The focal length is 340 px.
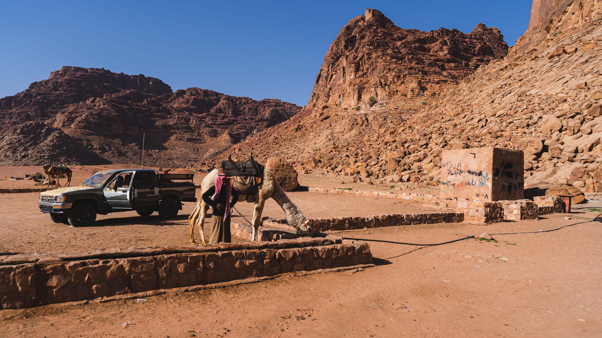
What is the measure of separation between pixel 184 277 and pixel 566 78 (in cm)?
3201

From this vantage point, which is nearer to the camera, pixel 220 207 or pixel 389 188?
pixel 220 207

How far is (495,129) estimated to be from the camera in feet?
84.4

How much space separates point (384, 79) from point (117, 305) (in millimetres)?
66280

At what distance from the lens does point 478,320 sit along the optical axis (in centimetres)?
426

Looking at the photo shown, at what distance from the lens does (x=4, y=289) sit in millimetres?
3787

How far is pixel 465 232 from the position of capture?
396 inches

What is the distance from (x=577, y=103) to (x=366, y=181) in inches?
581

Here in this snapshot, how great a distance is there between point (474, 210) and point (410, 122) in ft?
104

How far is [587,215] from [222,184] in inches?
546

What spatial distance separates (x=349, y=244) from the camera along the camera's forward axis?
637 centimetres

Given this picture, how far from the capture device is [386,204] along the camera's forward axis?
1620 cm

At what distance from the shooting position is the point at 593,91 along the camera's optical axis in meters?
22.2

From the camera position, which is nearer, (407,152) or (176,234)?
(176,234)

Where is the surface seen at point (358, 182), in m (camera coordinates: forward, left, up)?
(28.87, -4.86, -1.11)

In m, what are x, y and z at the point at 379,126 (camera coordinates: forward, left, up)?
(53.63, -12.36, 6.70)

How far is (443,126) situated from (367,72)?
41.4m

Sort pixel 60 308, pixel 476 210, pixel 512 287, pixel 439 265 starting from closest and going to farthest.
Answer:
pixel 60 308, pixel 512 287, pixel 439 265, pixel 476 210

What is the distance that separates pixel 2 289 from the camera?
12.4 ft

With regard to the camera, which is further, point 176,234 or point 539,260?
point 176,234

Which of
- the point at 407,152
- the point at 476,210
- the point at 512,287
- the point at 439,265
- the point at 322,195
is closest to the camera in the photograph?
the point at 512,287

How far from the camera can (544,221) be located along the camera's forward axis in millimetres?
12089

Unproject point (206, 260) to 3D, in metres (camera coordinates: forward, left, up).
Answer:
(4.91, 1.36, -1.32)
